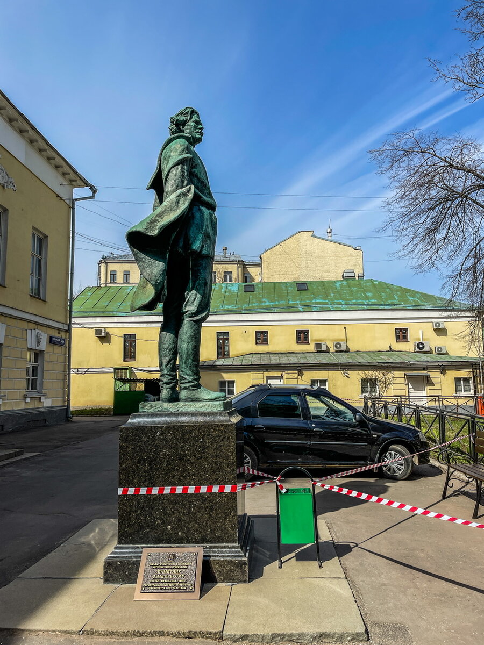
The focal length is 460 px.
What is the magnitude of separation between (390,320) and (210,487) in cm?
2976

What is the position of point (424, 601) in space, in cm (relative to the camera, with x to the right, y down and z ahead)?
(133, 204, 338)

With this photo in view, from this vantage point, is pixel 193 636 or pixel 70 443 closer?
pixel 193 636

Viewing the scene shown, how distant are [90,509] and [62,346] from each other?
1536 centimetres

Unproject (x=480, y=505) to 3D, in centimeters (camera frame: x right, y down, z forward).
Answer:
(322, 247, 627)

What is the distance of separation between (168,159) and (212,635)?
375 centimetres

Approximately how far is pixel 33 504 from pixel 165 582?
410 cm

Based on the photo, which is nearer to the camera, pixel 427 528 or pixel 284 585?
pixel 284 585

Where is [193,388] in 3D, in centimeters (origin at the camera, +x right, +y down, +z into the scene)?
(-43, 59, 413)

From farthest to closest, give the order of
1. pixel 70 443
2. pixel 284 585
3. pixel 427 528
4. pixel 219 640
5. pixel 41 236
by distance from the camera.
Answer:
pixel 41 236, pixel 70 443, pixel 427 528, pixel 284 585, pixel 219 640

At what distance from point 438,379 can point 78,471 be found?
82.8 ft

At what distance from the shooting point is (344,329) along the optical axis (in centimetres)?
3141

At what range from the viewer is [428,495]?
691 centimetres

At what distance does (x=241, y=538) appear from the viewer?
12.2 feet

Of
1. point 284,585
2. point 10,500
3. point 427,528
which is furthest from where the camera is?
point 10,500

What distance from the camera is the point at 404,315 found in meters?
31.4

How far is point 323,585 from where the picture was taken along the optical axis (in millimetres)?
3473

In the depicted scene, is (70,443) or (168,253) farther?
(70,443)

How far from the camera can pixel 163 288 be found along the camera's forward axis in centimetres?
408

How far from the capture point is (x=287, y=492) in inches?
158

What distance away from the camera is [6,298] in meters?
16.4

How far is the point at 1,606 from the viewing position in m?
3.24

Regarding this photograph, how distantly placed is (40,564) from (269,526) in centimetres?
228
